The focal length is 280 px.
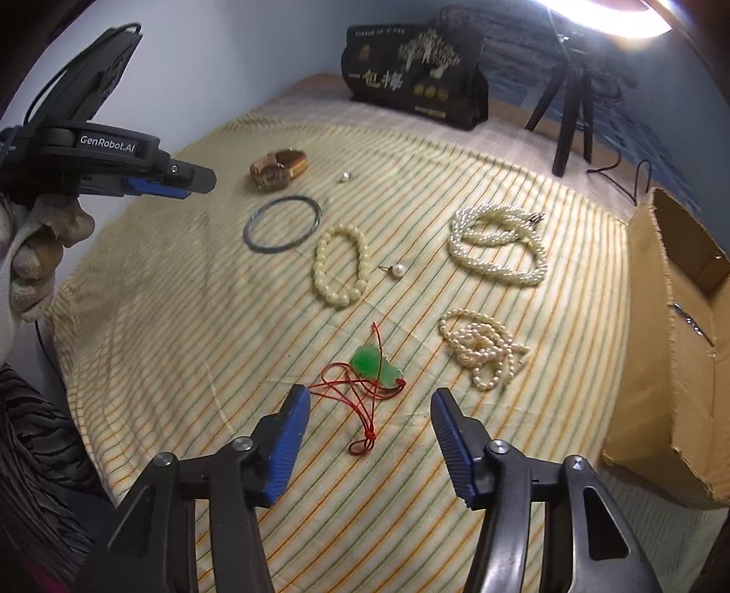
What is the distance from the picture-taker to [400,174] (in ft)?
0.798

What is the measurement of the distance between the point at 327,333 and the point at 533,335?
13.0 centimetres

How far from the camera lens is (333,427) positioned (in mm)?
144

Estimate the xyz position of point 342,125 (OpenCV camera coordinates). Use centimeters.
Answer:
(-3.4, -25.8, 31.4)

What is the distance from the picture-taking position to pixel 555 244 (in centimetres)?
18.8

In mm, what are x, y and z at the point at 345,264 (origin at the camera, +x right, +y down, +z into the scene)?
(-16, -37, 196)

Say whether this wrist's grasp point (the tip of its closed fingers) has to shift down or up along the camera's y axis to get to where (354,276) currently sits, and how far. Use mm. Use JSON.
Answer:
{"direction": "up", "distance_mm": 64}

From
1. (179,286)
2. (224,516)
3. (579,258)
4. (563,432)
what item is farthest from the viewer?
(179,286)

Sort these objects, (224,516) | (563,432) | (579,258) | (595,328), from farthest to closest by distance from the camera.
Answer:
(579,258), (595,328), (563,432), (224,516)

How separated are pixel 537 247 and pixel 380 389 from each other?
158mm

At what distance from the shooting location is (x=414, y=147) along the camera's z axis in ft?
0.880

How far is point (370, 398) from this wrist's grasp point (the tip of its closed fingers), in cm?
2.2

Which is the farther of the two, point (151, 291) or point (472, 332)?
point (151, 291)

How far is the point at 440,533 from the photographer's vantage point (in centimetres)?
11.0

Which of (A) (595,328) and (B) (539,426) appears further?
(A) (595,328)

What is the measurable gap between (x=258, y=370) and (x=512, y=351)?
15.7 cm

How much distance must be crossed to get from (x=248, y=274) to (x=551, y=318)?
0.725 feet

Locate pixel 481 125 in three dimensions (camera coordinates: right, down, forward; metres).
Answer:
(0.161, -0.271, 0.304)

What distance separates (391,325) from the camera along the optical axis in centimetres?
16.9

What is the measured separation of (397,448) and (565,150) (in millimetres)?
363

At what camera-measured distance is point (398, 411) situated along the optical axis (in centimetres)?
14.5

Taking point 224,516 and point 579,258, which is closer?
point 224,516

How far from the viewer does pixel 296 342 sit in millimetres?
171

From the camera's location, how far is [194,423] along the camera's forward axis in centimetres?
15.1

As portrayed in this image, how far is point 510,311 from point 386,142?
0.772ft

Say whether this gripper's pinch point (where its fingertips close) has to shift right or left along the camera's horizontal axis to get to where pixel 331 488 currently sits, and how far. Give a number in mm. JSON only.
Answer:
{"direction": "left", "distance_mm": 20}

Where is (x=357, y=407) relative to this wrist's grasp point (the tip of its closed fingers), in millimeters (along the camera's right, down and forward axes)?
(-7, 13, 19)
